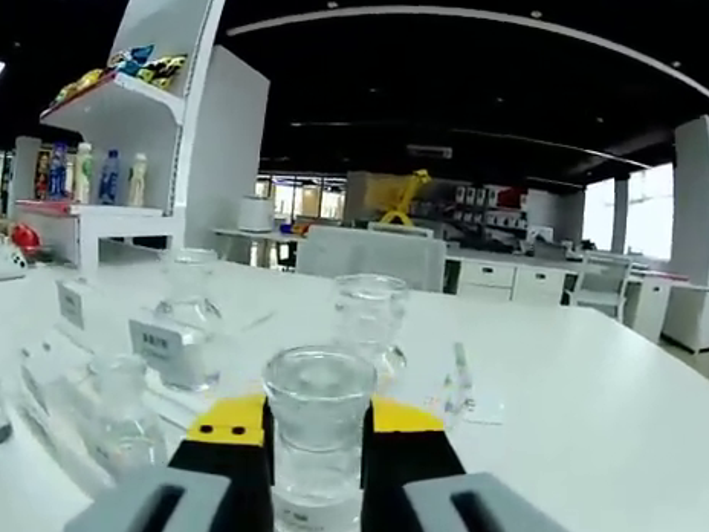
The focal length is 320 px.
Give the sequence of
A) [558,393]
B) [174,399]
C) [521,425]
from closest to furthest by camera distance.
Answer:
[174,399] → [521,425] → [558,393]

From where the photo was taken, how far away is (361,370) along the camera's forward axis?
10.7 centimetres

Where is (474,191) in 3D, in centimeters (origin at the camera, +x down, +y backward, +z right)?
(-117.9, -494.7, 199.0)

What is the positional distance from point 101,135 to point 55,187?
35.5 centimetres

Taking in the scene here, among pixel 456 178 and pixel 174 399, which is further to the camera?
pixel 456 178

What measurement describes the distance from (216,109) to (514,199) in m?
4.529

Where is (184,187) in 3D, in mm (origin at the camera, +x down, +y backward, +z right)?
(-253, -925, -554)

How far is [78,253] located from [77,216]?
94 mm

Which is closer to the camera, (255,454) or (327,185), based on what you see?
(255,454)

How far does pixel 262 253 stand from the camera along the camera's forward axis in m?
3.441

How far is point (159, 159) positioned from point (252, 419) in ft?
3.503

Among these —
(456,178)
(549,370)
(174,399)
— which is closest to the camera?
(174,399)

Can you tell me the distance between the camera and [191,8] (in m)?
0.806

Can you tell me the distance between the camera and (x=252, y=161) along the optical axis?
3255mm

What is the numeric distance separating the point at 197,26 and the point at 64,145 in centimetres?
62.8

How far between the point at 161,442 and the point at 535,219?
17.585 ft

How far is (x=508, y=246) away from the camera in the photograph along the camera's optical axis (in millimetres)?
4830

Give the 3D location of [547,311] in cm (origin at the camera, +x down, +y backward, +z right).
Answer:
(13.2, -77.1, 53.6)

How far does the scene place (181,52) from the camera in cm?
83.4

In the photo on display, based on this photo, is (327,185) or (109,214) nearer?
(109,214)

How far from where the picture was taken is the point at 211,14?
0.812 metres

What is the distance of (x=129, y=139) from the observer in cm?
87.8

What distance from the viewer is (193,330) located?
165 millimetres
